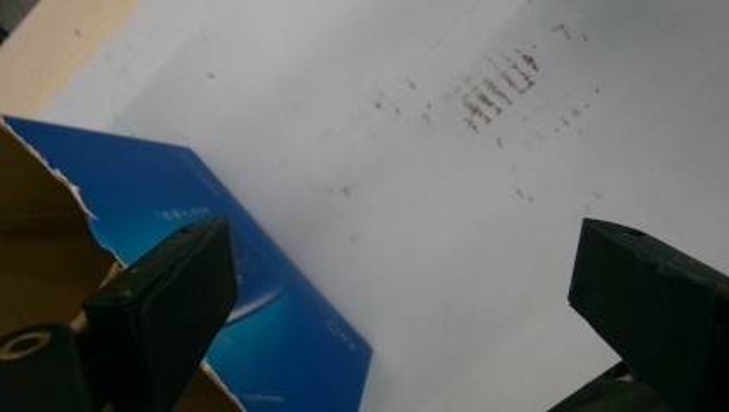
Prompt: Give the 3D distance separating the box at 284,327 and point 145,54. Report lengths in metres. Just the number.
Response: 0.274

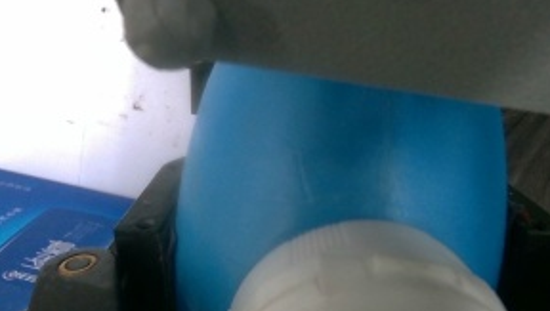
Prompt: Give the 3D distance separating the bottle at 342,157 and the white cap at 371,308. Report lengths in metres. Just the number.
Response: 0.027

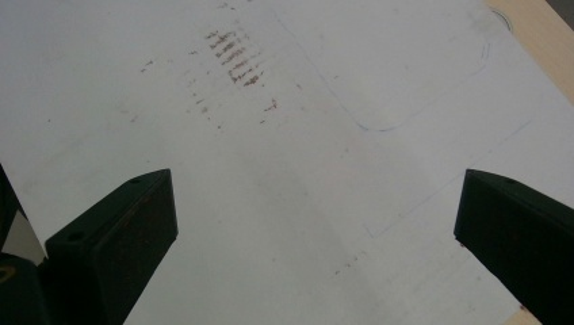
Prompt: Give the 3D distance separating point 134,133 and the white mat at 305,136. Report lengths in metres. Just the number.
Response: 0.162

